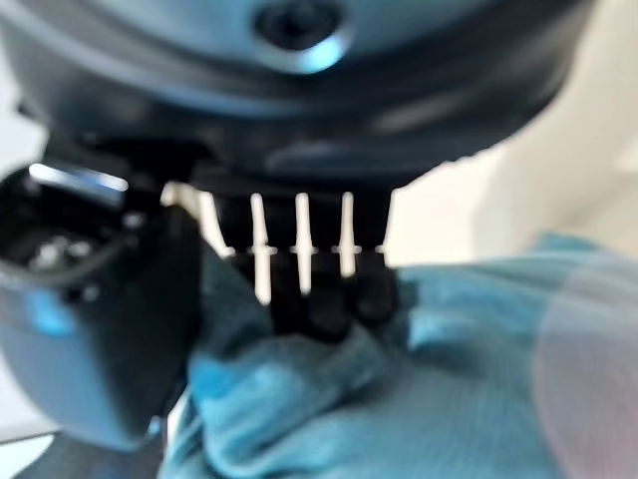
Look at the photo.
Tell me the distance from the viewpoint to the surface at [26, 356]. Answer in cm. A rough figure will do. It's roughly 6 centimeters from the lens.
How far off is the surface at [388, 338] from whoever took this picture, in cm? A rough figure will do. Close to 12 centimeters.
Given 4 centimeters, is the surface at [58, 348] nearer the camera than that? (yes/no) no
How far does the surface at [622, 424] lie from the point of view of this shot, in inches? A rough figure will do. It's roughly 5 inches from the lens.
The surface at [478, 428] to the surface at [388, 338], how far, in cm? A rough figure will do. My estimate is 5 centimeters.
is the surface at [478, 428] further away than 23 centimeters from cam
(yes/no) no
